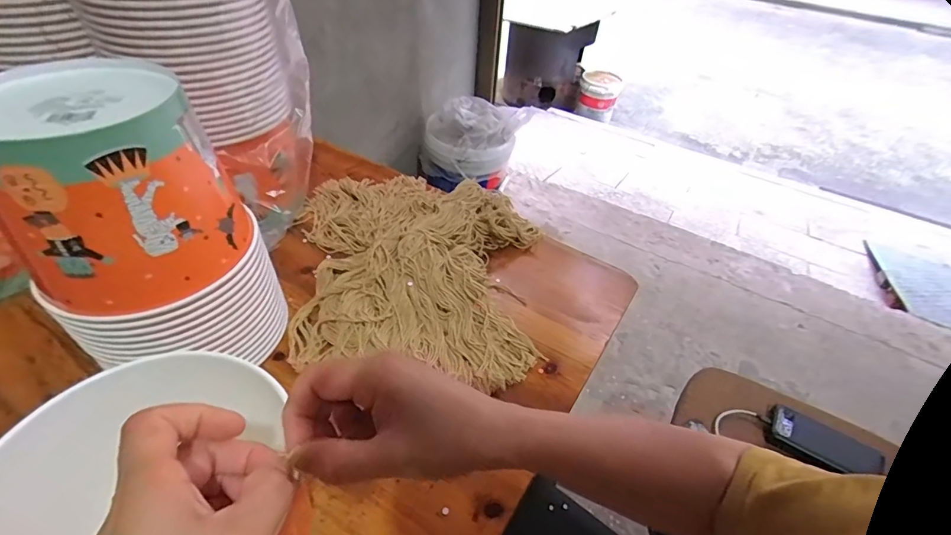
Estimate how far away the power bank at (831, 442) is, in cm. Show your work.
Endpoints: (766, 421), (882, 474)
Physical size ≈ 20.5 cm
Size in the image = √((882 − 766)² + (474 − 421)²) = 128 px
Focal length ≈ 440 px
Depth = focal length × physical size / size in the image = 440 × 20.5 / 128 = 70.5 cm
